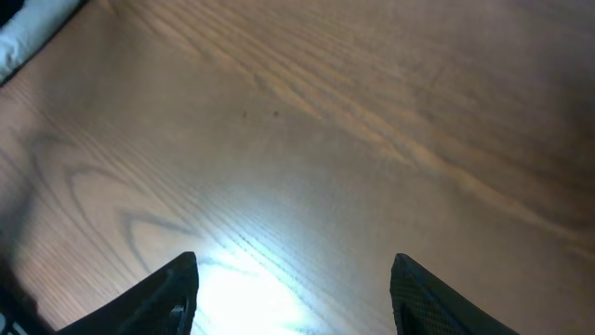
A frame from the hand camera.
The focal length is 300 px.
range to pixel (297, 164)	32.9 centimetres
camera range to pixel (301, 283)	30.9 centimetres
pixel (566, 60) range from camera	28.3 centimetres
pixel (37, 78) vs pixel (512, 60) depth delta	14.1 centimetres
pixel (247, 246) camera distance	32.8 centimetres
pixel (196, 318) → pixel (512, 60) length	42.3 centimetres
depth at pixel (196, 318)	33.0 centimetres
